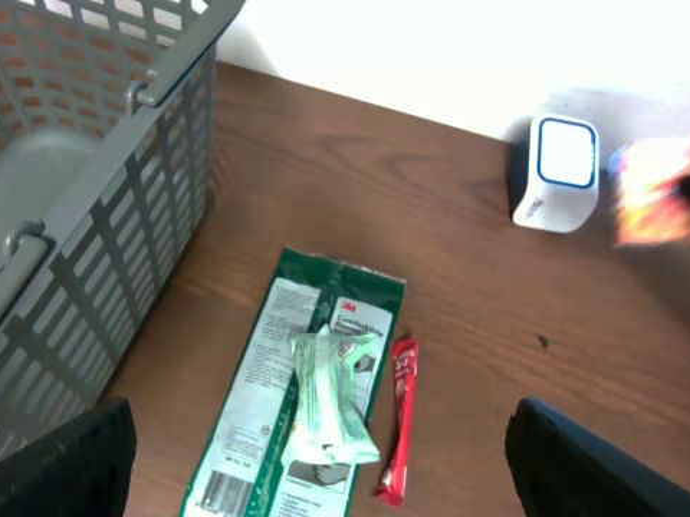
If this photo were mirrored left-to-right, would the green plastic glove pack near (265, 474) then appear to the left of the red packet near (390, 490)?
No.

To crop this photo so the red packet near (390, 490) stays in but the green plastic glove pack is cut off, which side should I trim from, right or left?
Left.

